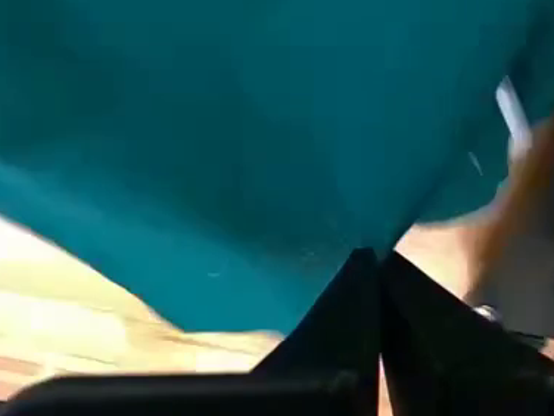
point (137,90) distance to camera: 17 centimeters.
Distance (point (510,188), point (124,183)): 15 centimeters.
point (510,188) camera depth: 18 centimeters.
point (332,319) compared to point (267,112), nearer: Point (332,319).
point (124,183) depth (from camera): 20 centimeters.
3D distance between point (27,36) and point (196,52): 6 centimeters.
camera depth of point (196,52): 16 centimeters.
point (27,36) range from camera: 17 centimeters.
